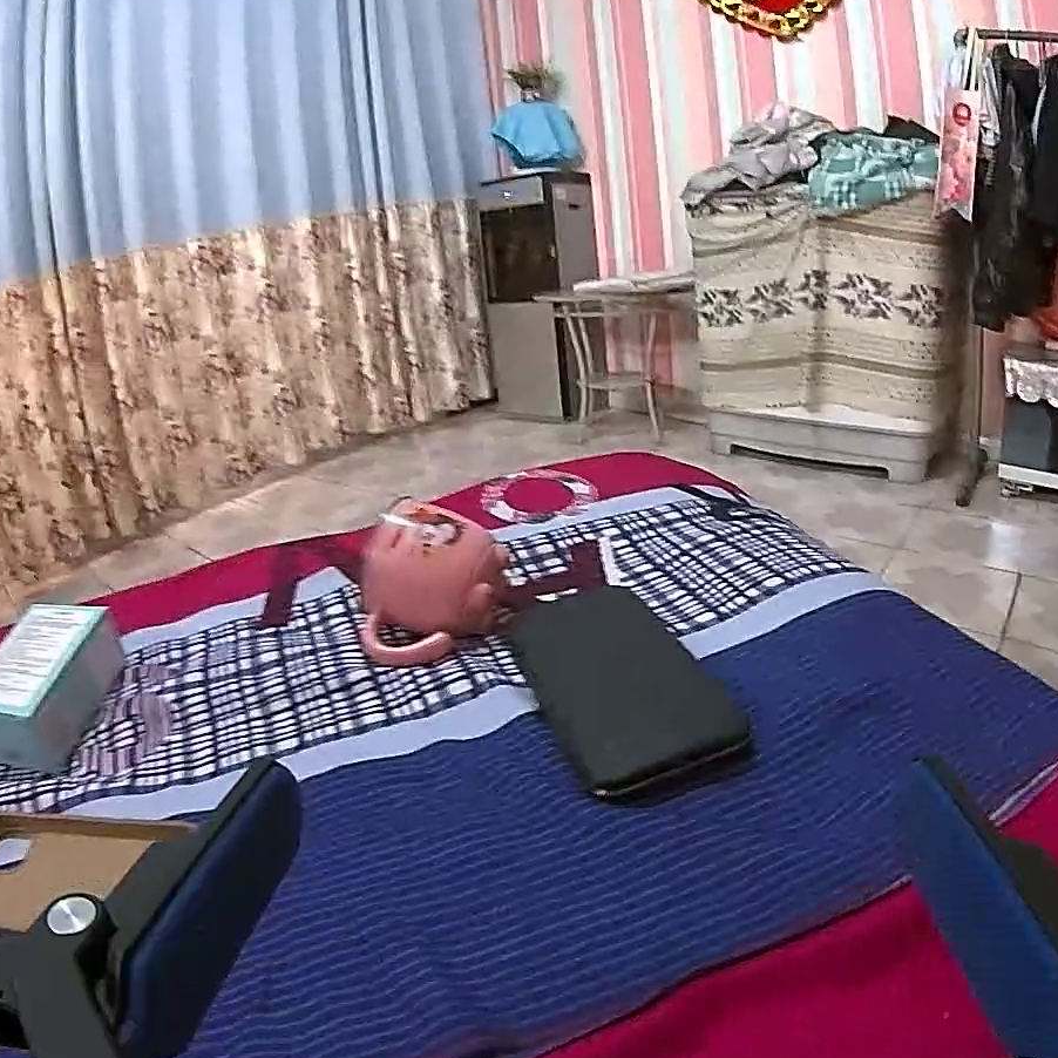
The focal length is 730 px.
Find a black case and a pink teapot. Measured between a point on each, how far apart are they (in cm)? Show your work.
Black case: at (628, 703), depth ≈ 33.7 cm
Pink teapot: at (432, 564), depth ≈ 39.7 cm
Gap in the image plane ≈ 12.4 cm
Depth gap = 39.7 − 33.7 = 6.0 cm
Distance = √(gap in the image plane² + depth gap²) = √(12.4² + 6.0²) = 13.8 cm
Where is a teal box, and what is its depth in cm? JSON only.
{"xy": [28, 707], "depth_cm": 30.4}
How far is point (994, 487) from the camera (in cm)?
192.2
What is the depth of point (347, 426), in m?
2.722
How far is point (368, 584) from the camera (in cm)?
40.4
